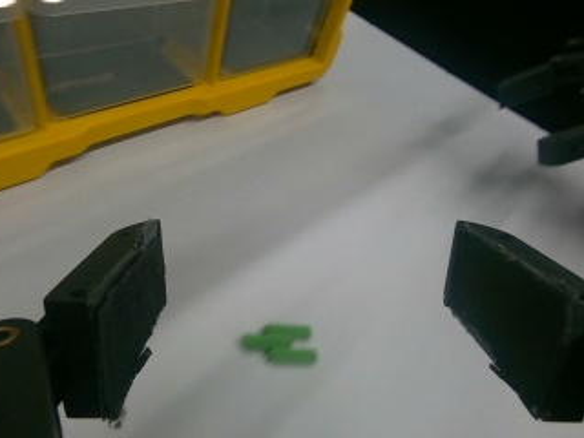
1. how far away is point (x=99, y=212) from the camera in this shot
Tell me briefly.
Looks like 22 cm.
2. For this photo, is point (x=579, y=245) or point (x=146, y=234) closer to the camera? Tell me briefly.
The closer one is point (x=146, y=234).
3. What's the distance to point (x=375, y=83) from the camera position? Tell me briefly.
The camera is 42 cm from point (x=375, y=83).
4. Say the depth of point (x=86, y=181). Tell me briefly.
The camera is 23 cm from point (x=86, y=181).
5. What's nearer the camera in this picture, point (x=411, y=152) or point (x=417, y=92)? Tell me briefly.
Point (x=411, y=152) is nearer the lens.
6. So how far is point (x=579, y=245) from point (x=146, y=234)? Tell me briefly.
Approximately 37 cm.
